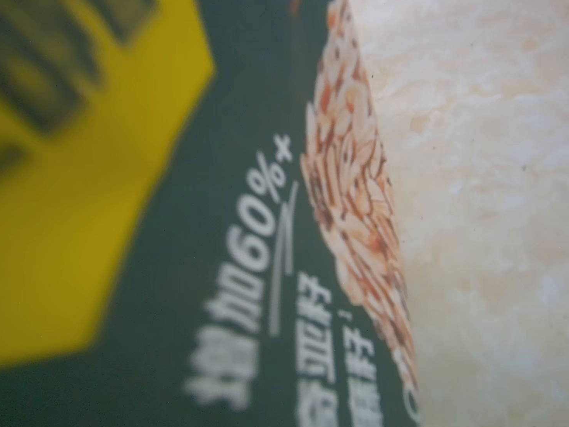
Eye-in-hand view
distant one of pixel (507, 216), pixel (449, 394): pixel (507, 216)
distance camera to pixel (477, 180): 183 mm
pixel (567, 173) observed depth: 166 mm
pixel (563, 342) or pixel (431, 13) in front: pixel (563, 342)
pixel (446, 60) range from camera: 235 mm
